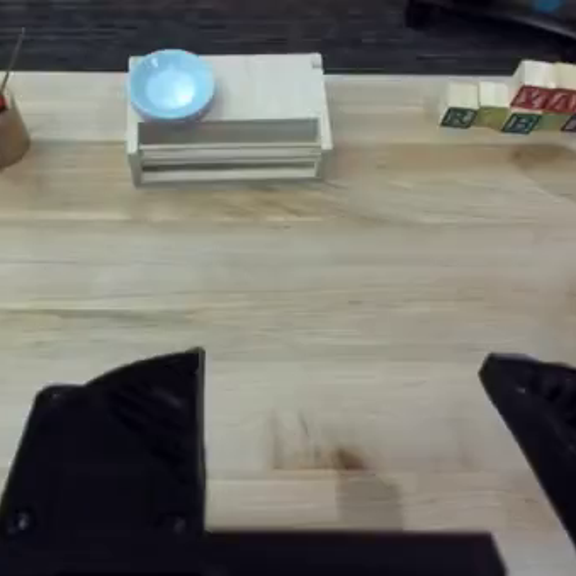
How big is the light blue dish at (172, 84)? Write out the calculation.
True size ≈ 7.9 cm
Edge pixels: (128, 85), (214, 85)
Size in the image = 214 − 128 = 86 px
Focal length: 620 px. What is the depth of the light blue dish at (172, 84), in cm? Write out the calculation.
Depth = focal length × true size / size in the image = 620 × 7.9 / 86 = 57.0 cm
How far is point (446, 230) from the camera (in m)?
0.583
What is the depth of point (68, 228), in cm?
58.4
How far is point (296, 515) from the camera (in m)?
0.484
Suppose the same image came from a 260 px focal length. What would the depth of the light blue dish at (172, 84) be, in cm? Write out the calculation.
Depth = focal length × true size / size in the image = 260 × 7.9 / 86 = 23.9 cm
